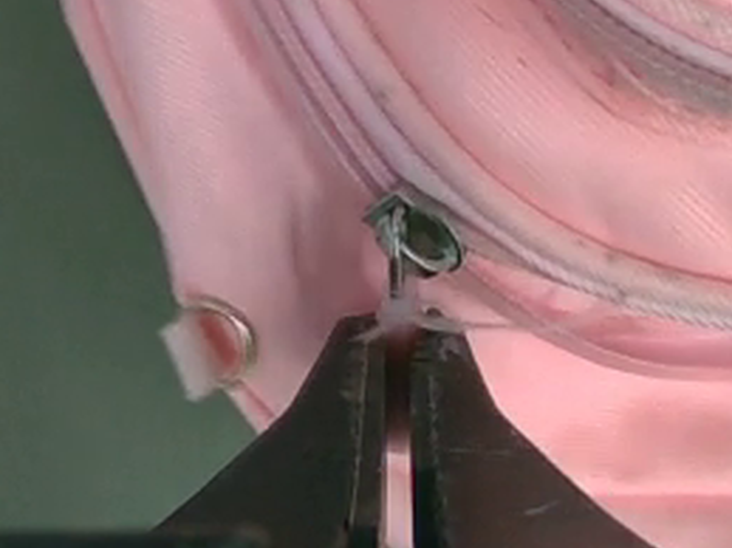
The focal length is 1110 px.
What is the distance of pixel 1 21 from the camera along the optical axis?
0.243 m

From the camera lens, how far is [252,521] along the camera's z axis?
8.3cm

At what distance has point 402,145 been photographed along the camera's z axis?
5.36 inches

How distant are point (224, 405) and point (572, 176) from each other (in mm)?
145

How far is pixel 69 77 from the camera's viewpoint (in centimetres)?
24.7

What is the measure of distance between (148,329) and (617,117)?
0.152 metres

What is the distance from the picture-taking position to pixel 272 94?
144 millimetres

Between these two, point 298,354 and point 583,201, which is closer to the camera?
point 583,201

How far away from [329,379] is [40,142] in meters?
0.152

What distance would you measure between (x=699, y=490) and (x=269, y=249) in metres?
0.092

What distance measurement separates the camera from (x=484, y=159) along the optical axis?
0.447ft

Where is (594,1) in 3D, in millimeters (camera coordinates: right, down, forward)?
(26, -30, 121)

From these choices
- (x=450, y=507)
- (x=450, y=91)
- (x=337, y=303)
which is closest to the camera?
(x=450, y=507)

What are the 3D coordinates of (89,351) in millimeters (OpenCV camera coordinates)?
(-63, 17, 255)

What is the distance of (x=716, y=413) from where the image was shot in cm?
18.5

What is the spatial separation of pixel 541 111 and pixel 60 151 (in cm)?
14.7

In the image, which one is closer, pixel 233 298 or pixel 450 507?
pixel 450 507

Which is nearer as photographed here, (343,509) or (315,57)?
(343,509)

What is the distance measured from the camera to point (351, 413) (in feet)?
0.355

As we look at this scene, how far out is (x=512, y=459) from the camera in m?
0.096

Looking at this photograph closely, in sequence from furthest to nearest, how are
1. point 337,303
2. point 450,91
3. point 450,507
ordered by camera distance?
point 337,303
point 450,91
point 450,507

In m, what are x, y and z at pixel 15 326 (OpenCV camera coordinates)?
(-0.079, 0.011, 0.251)
